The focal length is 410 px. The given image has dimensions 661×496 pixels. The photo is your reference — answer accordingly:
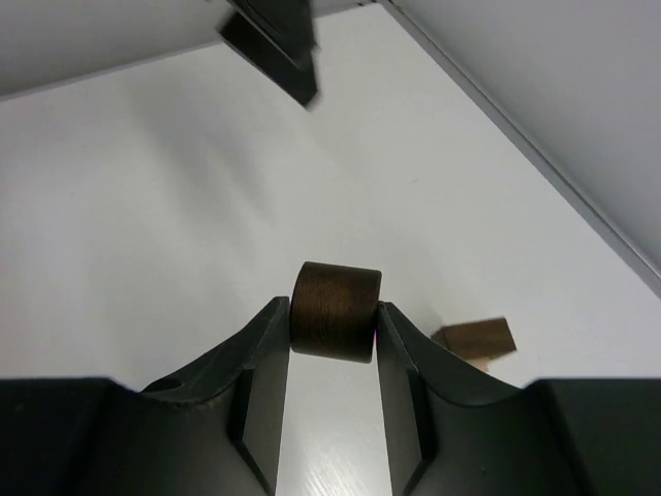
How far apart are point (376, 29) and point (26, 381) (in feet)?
2.449

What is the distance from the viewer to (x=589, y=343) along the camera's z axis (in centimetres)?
46.0

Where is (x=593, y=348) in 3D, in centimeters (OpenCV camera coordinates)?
(29.0, 10.9, 45.7)

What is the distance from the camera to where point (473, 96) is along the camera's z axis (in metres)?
0.633

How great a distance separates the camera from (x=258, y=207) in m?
0.480

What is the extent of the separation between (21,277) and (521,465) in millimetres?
494

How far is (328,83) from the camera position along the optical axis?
594 millimetres

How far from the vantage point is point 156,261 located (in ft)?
1.412

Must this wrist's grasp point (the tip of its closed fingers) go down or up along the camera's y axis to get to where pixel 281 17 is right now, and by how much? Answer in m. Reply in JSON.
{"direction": "up", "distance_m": 0.119}

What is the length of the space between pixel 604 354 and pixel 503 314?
0.403ft

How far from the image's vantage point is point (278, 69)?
0.261m

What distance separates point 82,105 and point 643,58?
26.85 inches

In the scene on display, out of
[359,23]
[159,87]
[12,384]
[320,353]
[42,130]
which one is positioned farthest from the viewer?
[359,23]

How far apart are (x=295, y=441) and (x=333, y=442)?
0.113 ft

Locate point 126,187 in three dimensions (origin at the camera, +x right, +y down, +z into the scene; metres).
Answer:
(-0.245, -0.076, 0.467)

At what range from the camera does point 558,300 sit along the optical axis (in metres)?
0.480

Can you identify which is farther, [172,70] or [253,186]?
[172,70]

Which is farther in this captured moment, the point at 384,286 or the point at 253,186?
the point at 253,186

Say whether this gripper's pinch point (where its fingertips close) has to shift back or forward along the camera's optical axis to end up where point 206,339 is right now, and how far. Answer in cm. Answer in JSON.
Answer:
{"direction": "forward", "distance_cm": 25.2}

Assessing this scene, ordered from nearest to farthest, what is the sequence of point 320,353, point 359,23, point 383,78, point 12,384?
point 12,384 < point 320,353 < point 383,78 < point 359,23

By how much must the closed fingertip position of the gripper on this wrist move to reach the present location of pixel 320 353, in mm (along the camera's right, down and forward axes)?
(-3, 14, -4)

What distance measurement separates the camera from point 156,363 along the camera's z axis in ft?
1.261

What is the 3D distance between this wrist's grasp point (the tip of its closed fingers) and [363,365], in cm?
28.0

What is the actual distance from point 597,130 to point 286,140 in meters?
0.418

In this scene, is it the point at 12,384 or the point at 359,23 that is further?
the point at 359,23

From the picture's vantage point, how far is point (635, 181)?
1.730ft

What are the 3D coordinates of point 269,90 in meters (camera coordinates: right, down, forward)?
(-0.097, -0.229, 0.570)
